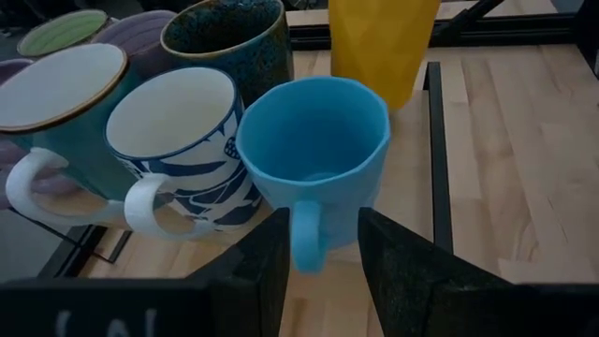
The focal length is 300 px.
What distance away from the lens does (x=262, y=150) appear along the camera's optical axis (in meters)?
0.20

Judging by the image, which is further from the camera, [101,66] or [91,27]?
[91,27]

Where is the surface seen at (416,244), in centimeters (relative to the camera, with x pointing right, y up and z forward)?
(2.9, -1.8, 7.6)

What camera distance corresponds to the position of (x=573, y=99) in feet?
1.55

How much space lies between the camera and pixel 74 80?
205 millimetres

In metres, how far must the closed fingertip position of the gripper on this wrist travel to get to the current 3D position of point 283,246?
0.03

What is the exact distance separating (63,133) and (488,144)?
497 mm

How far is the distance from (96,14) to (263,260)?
0.36 metres

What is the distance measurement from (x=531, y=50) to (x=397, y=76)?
0.49 metres

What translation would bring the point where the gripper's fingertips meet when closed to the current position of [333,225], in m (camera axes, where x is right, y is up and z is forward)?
(0.009, -0.012, 0.069)

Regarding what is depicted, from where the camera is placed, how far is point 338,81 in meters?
0.19

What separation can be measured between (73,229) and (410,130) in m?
0.46

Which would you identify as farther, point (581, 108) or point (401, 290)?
point (581, 108)

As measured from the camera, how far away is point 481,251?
14.00 inches

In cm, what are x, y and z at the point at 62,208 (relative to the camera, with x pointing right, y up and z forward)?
(-23.3, -3.6, 29.2)

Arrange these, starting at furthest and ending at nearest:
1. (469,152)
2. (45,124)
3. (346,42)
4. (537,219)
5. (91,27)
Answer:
(469,152), (537,219), (91,27), (346,42), (45,124)

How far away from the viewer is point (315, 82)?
197 millimetres

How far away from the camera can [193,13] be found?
26.1cm

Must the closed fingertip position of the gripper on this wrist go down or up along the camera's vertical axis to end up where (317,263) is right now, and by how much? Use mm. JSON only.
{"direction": "down", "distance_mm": 27}

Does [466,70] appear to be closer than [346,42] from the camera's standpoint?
No

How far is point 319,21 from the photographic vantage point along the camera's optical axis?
733 mm

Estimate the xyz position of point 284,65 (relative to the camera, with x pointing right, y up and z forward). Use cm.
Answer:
(-1.3, 8.5, 24.2)

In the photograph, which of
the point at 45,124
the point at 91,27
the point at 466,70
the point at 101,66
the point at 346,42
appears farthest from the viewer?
the point at 466,70

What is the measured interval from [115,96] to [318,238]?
0.16 m

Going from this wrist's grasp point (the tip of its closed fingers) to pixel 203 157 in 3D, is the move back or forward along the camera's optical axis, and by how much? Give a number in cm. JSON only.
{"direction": "forward", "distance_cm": 6.3}

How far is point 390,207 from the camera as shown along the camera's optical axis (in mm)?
242

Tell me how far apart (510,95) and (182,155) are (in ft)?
1.77
